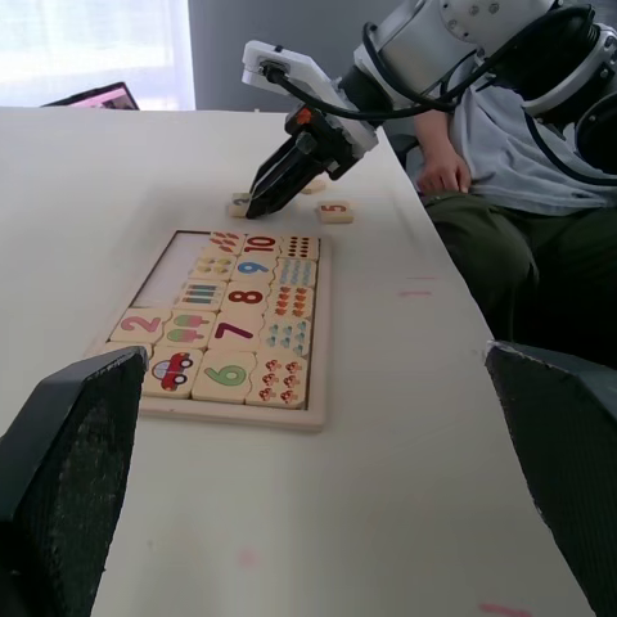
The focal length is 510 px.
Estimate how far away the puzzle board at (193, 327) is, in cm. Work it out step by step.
True size ~ 12.4 cm
Endpoints: (112, 323), (328, 334)
Size in pixels = sqrt((328 - 112)**2 + (334 - 323)**2) = 216 px
Distance = focal length * true size / size in pixels = 510 * 12.4 / 216 = 29.3 cm
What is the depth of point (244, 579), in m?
0.172
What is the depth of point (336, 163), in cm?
40.0
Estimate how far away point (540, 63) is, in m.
0.339
